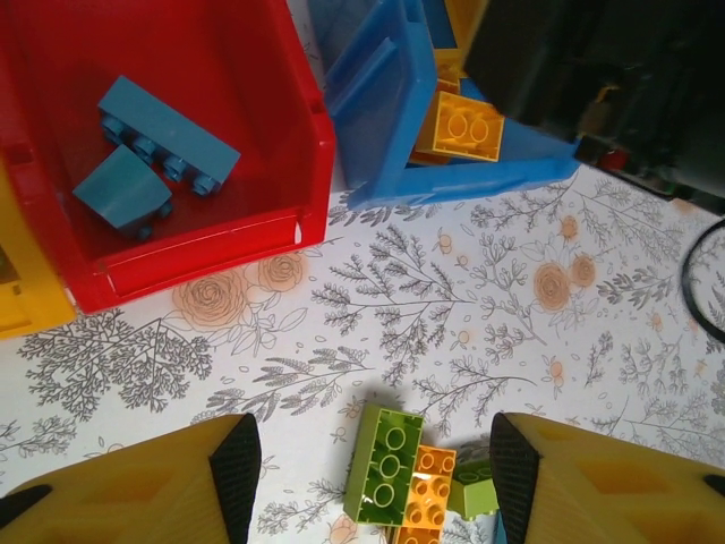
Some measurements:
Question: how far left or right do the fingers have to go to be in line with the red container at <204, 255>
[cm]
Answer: 7.9 centimeters to the left.

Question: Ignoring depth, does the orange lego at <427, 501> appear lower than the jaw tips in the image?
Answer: Yes.

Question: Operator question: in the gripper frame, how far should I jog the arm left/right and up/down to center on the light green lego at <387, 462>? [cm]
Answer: 1.1 centimeters to the right, 14.4 centimeters down.

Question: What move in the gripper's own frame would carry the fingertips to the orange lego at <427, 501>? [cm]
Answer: 3.5 centimeters to the right, 16.8 centimeters down, 10.9 centimeters forward.

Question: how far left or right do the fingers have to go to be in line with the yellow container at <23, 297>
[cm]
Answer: 13.6 centimeters to the left.

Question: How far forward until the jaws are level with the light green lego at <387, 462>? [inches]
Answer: Roughly 4.6 inches.

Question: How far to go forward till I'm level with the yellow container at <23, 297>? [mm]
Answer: Roughly 79 millimeters.

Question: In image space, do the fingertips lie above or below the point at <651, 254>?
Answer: Below.

